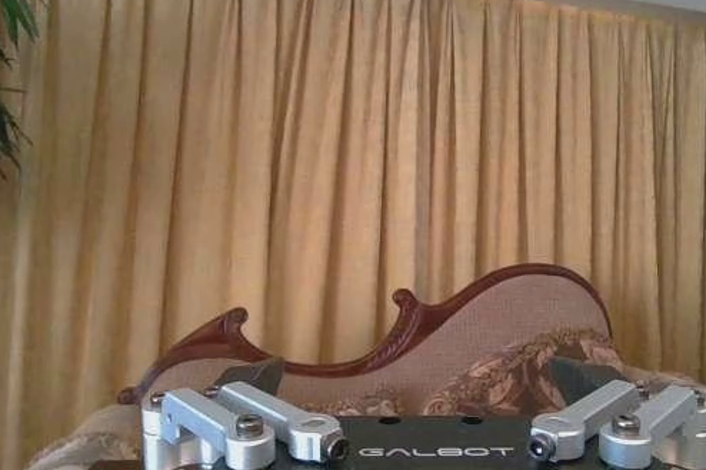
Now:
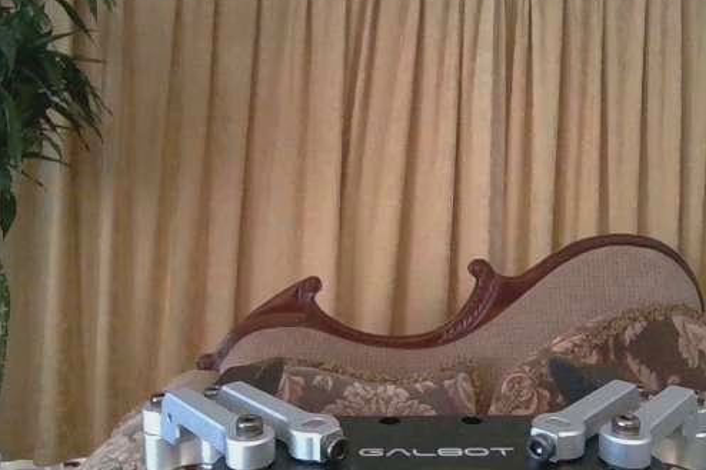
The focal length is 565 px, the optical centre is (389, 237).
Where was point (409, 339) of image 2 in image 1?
[335, 367]
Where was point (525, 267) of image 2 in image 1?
[447, 296]
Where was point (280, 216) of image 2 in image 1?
[208, 247]
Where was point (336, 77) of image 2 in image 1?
[265, 111]
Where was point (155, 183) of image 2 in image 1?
[77, 213]
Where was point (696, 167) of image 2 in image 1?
[606, 201]
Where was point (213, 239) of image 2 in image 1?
[138, 270]
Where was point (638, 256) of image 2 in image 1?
[550, 284]
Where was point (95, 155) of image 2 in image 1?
[12, 185]
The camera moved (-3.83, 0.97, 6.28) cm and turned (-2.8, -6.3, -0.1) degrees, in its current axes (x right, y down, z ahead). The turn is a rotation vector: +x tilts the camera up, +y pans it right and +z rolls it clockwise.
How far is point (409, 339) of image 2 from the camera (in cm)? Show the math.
Match in image 1: (335, 367)
Lens distortion: small
Without the rotation = (335, 367) rotated by (2.8, 6.3, 0.1) degrees = (397, 338)
Parallax in x = 397 - 409 = -12 px
Pixels from centre = 397 - 389 = 8 px
Depth = (focal length * move right - pixels from centre * move ahead) / parallax = (565 * (-3.83) - 8 * 6.28) / (-12) = (-2163.95 - 50.24) / (-12) = -2214.19 / (-12) = 184.5 cm
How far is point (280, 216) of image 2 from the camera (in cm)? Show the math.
Match in image 1: (208, 247)
Lens distortion: small
Without the rotation = (208, 247) rotated by (2.8, 6.3, 0.1) degrees = (274, 219)
Parallax in x = 274 - 280 = -6 px, too small to triangulate
Depth by eye: about 231.4 cm
